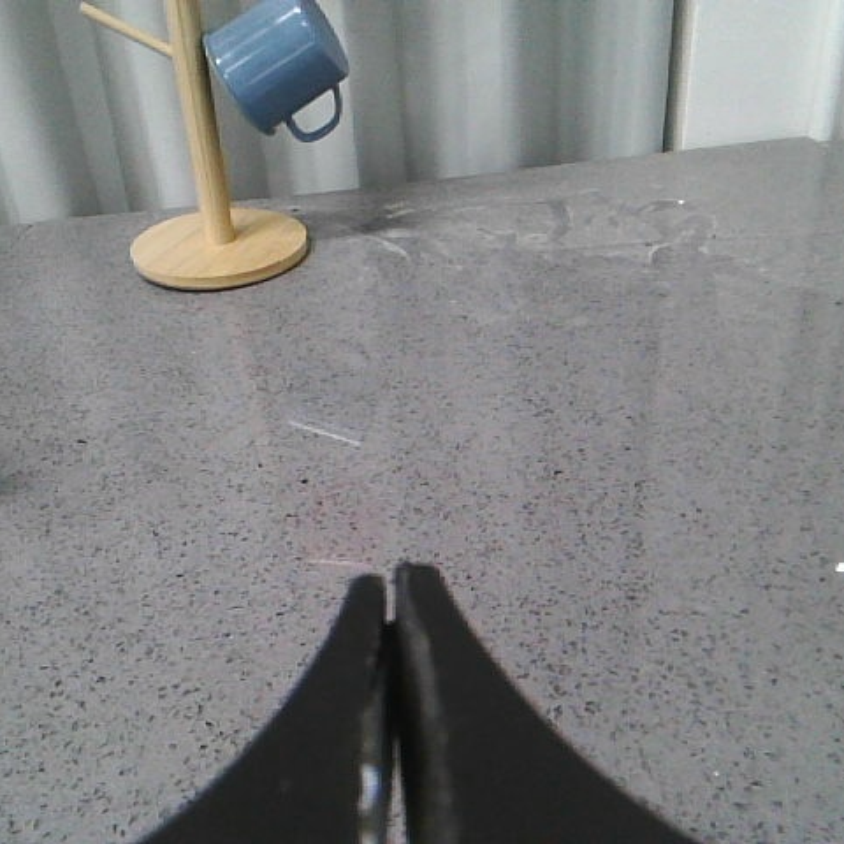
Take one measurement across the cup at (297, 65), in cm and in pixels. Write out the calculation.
Real size ~ 7.9 cm
Opposite edges: (236, 103), (338, 40)
Size in the image = sqrt((338 - 236)**2 + (103 - 40)**2) = 120 px
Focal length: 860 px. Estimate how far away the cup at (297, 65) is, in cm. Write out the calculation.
Depth = focal length * real size / size in the image = 860 * 7.9 / 120 = 56.6 cm
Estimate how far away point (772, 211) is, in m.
0.62
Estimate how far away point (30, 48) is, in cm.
67.2
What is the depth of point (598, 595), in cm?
32.1
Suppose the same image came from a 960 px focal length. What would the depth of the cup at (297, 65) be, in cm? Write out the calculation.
Depth = focal length * real size / size in the image = 960 * 7.9 / 120 = 63.2 cm
